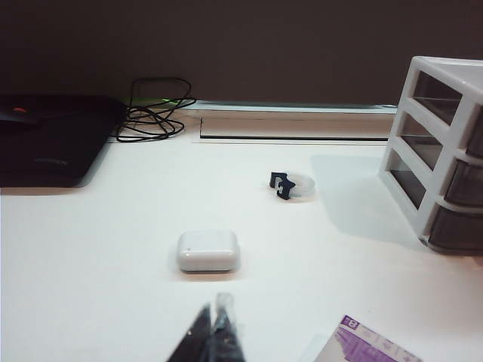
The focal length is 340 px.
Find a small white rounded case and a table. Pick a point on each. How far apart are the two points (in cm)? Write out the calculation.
Small white rounded case: pixel (208, 250), depth ~ 30.5 cm
Table: pixel (98, 286), depth ~ 28.5 cm
Gap across the image ~ 9.2 cm
Depth gap = 30.5 - 28.5 = 2.0 cm
Straight-line distance = sqrt(gap across the image**2 + depth gap**2) = sqrt(9.2**2 + 2.0**2) = 9.4 cm
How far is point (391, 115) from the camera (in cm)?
67.9
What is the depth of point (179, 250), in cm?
30.5
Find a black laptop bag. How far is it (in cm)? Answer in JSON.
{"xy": [49, 139], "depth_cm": 46.5}
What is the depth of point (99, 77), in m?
0.66
